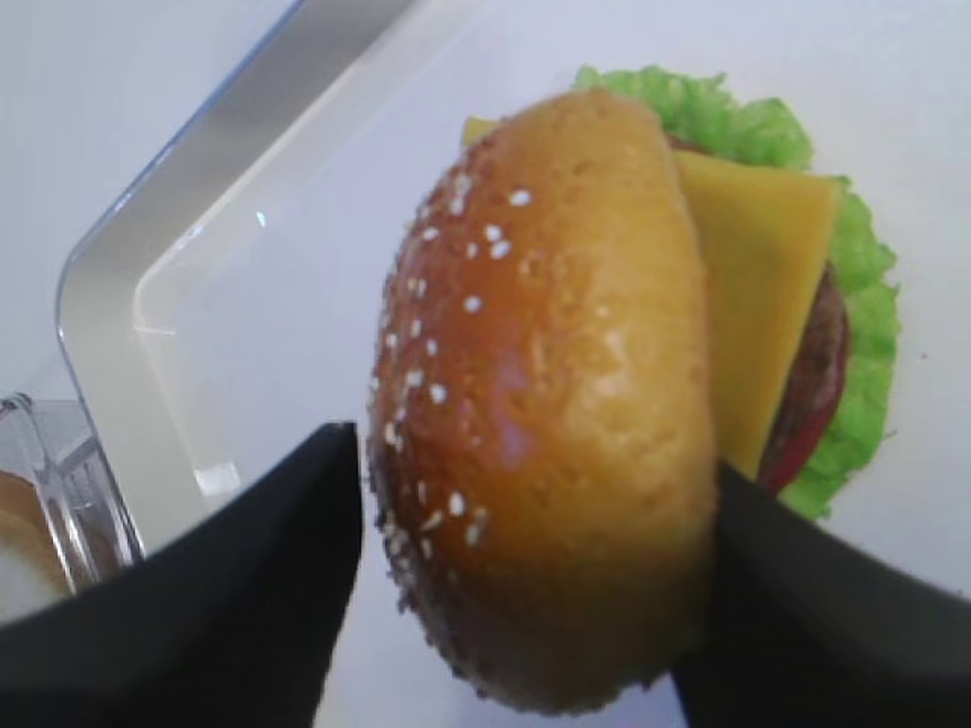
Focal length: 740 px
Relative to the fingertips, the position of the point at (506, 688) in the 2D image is lower.
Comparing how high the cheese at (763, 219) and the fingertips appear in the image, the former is higher.
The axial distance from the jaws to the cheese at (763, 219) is 3cm.
